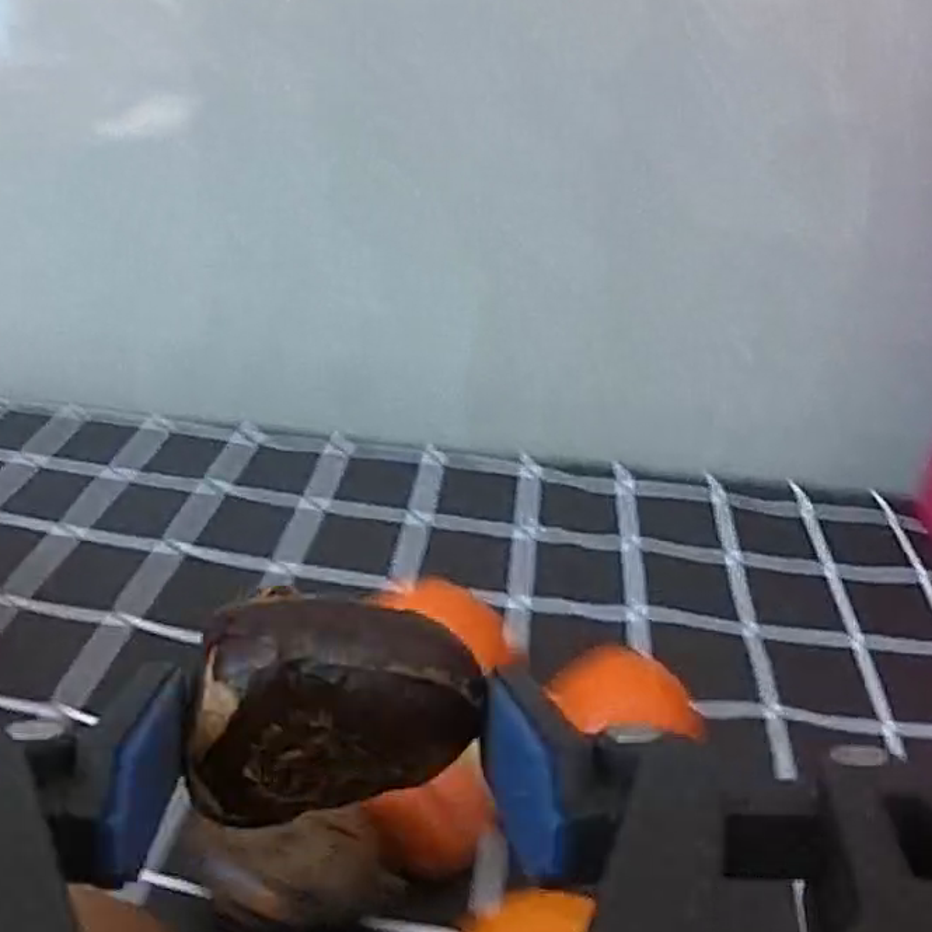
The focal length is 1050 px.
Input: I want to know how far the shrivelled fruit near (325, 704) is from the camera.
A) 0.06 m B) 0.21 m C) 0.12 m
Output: C
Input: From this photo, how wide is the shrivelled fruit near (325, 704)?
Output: 0.03 m.
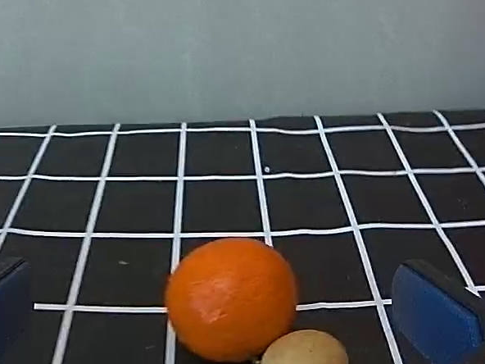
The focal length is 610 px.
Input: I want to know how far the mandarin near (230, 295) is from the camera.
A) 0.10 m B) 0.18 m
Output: B
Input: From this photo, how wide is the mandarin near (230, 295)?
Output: 0.04 m.
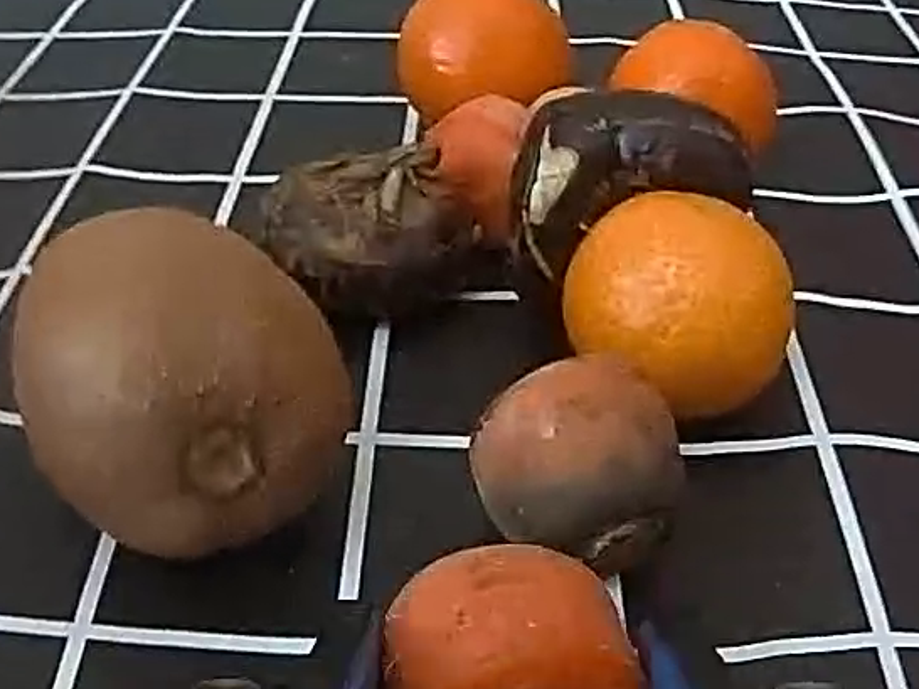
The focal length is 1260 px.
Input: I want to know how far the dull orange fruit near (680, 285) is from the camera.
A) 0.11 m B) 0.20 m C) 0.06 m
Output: B
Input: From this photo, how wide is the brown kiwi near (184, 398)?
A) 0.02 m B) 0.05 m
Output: B
